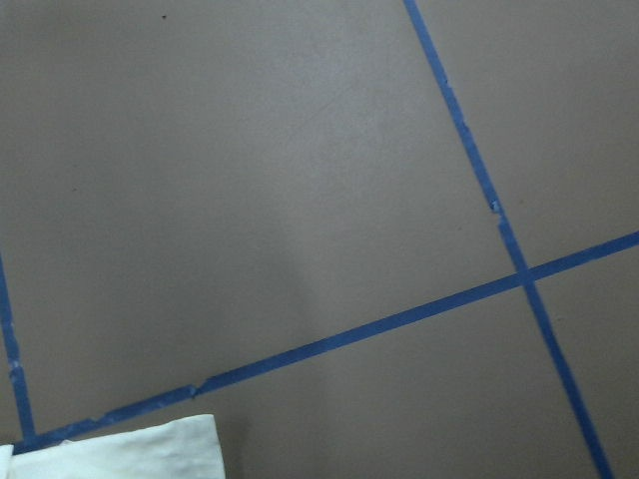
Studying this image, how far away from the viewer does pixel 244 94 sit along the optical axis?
40.2 centimetres

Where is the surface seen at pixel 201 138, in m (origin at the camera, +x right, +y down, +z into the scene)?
(-0.102, -0.085, 0.394)

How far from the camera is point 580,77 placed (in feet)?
1.291

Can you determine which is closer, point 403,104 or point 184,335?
point 184,335

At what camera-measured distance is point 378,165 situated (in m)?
0.383

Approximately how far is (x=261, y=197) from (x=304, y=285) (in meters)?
0.082

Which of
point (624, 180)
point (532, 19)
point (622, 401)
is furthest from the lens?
point (532, 19)

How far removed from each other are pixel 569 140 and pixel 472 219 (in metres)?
0.107

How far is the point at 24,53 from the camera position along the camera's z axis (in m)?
0.417

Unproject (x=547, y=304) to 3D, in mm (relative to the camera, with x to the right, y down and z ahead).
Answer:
(174, 51, 354)

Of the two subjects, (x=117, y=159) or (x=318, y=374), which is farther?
(x=117, y=159)

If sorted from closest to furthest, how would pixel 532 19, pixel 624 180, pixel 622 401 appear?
pixel 622 401, pixel 624 180, pixel 532 19

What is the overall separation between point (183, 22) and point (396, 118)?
0.213 m

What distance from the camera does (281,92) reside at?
0.401m

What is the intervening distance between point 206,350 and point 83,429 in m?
0.106

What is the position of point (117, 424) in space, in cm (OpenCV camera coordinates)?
(-15.1, 13.9, 34.3)

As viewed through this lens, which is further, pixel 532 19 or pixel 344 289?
pixel 532 19

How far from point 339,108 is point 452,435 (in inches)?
10.79

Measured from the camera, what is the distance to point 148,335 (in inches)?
14.11

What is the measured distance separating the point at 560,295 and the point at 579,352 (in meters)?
0.044

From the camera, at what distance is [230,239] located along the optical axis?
0.374 m

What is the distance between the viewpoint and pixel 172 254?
37.2cm

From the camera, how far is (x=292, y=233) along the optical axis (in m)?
0.373
